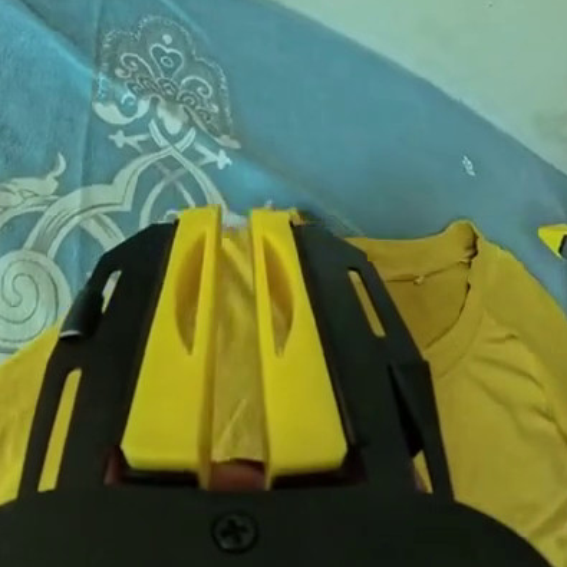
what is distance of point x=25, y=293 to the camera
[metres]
0.218 metres
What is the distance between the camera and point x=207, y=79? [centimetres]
35.3 centimetres
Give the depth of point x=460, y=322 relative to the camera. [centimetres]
43.2 centimetres
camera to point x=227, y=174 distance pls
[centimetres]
33.2 centimetres
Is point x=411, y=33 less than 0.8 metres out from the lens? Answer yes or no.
yes
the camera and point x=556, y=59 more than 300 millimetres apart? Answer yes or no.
yes
